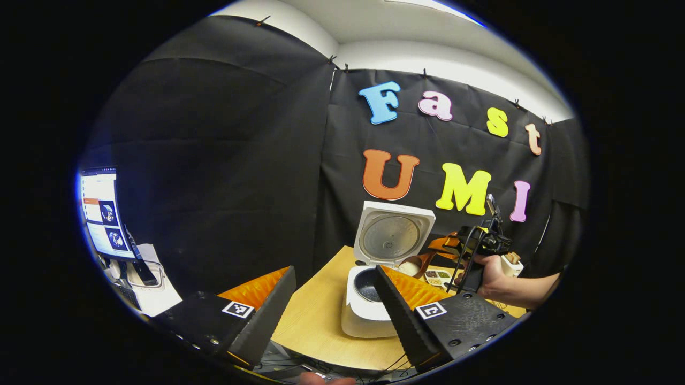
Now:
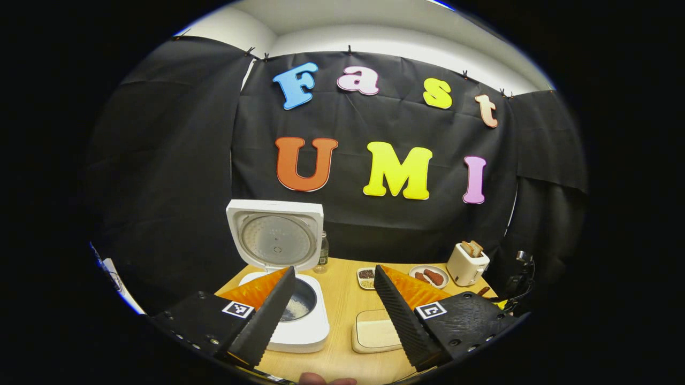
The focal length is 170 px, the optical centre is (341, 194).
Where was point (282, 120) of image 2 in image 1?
[369, 133]
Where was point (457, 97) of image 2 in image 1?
[512, 126]
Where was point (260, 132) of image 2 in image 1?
[347, 141]
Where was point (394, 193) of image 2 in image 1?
[459, 208]
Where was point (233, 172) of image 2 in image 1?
[320, 174]
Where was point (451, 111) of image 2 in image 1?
[507, 139]
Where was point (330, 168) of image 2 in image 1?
[411, 181]
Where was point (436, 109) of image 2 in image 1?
[496, 137]
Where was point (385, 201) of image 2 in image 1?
[451, 214]
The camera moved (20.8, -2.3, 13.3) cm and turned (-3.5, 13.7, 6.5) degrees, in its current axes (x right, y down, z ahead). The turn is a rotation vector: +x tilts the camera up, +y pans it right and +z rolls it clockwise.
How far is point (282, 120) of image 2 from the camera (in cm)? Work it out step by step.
Match in image 1: (369, 133)
Lens distortion: too large to triangulate
Depth by eye ≈ 78.5 cm
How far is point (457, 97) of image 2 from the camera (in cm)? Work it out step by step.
Match in image 1: (512, 126)
Lens distortion: too large to triangulate
Depth by eye ≈ 66.0 cm
